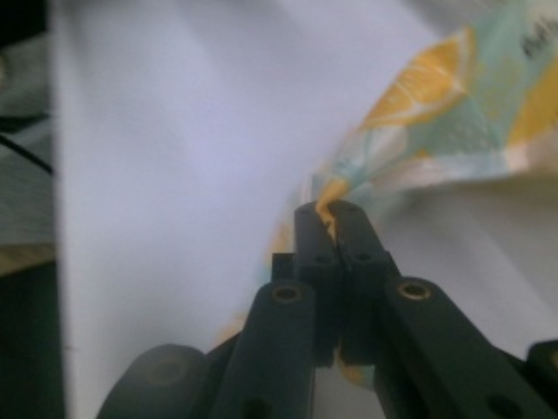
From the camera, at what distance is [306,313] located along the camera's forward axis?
64 mm

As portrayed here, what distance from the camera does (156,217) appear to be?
16.5 cm

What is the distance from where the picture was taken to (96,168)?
0.187 metres

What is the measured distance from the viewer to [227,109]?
0.184 m

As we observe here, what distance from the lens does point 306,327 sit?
60mm

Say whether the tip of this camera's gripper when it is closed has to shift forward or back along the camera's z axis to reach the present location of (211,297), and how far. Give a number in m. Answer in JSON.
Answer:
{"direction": "forward", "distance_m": 0.031}

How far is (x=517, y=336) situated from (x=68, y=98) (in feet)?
0.787

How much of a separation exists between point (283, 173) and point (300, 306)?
0.324ft

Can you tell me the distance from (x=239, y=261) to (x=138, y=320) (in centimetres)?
4.5

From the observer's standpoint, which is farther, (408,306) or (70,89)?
(70,89)

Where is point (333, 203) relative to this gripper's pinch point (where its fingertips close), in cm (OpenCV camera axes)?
(0.4, -0.8, 0.2)

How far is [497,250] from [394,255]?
0.111 ft

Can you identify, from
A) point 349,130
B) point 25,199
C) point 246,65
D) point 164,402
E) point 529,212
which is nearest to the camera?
point 164,402

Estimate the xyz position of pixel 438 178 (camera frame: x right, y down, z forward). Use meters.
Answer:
(0.053, -0.010, 0.123)

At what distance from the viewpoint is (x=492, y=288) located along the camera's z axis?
0.394ft

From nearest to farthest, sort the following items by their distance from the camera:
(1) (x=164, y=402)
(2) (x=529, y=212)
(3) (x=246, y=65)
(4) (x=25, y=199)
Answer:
(1) (x=164, y=402), (2) (x=529, y=212), (3) (x=246, y=65), (4) (x=25, y=199)

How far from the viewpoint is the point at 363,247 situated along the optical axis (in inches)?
3.22

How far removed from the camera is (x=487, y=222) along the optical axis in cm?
13.0

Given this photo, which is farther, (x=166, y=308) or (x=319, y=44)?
(x=319, y=44)

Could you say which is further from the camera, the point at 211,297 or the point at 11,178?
the point at 11,178

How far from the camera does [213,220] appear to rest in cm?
15.7

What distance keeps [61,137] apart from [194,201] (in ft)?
0.314

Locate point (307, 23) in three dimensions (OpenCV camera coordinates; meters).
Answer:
(0.015, -0.098, 0.198)

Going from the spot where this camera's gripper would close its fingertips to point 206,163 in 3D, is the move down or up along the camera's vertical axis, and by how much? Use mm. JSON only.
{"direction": "up", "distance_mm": 27}

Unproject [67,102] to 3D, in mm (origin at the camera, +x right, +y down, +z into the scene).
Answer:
(-119, -60, 216)

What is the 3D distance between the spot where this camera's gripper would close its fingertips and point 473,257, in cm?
5.6

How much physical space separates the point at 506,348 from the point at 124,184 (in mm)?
164
